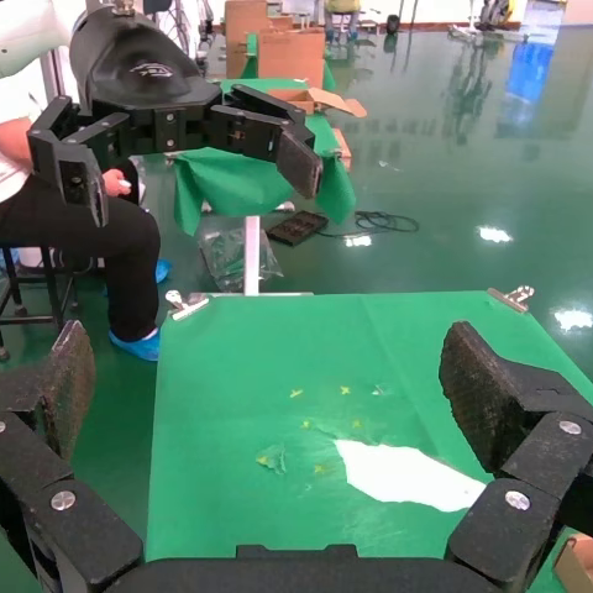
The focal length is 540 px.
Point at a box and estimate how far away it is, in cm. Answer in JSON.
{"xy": [289, 48], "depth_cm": 249.9}
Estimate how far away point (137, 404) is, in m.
1.634
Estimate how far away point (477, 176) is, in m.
3.065
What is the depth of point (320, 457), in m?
0.633
